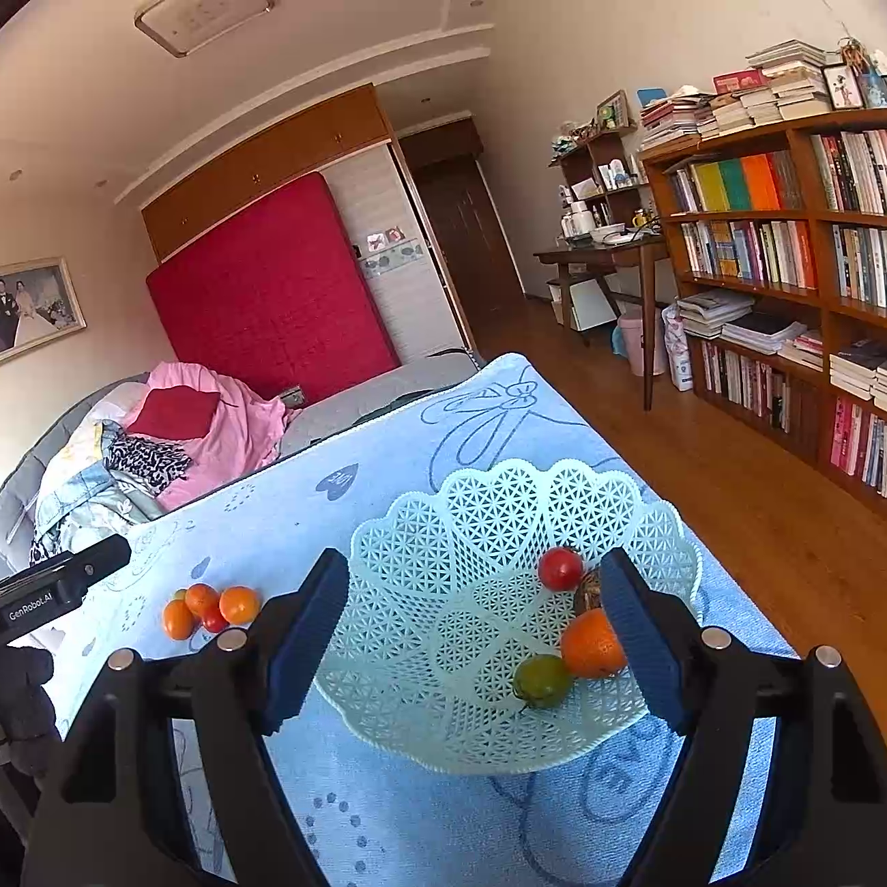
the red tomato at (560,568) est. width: 2.9cm
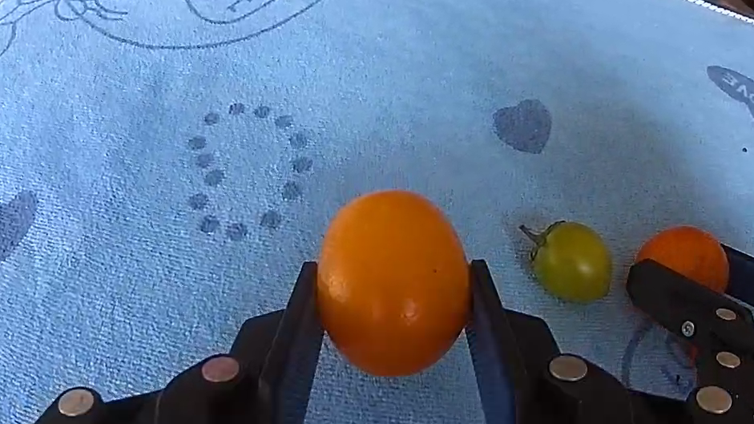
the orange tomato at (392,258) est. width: 3.4cm
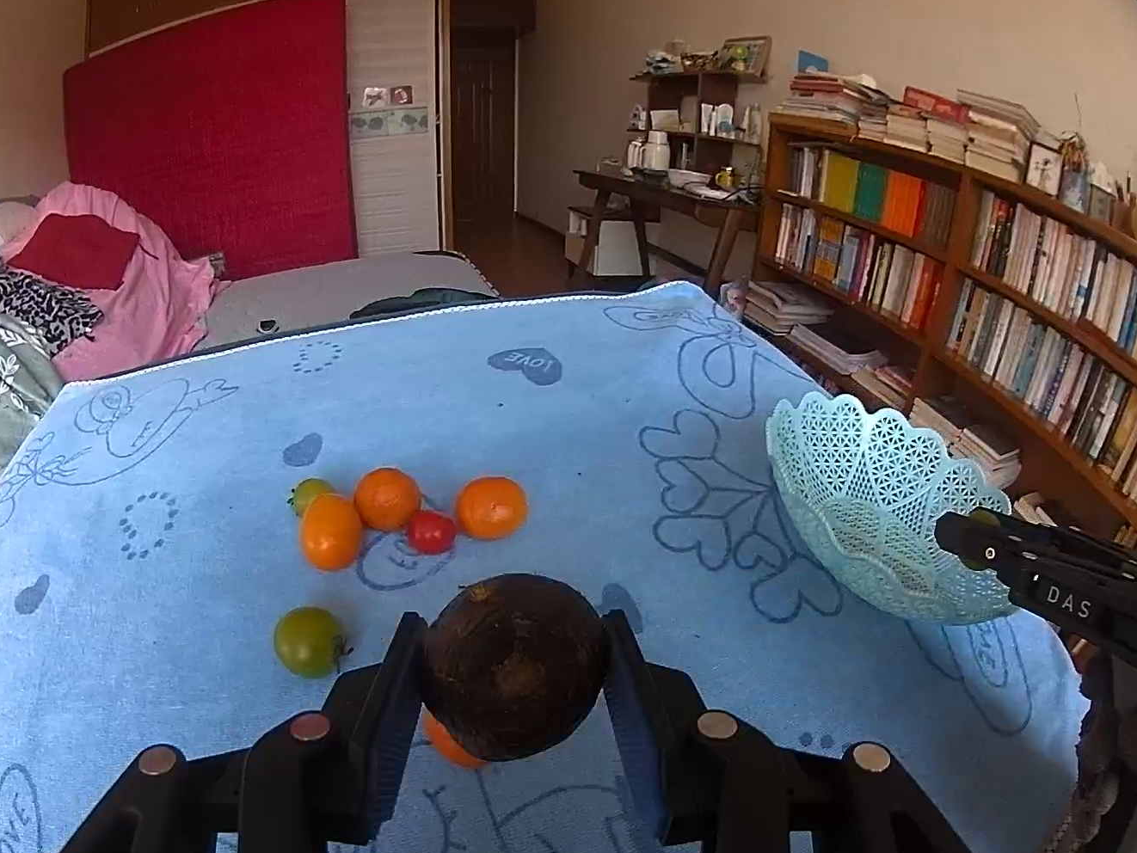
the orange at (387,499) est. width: 3.7cm
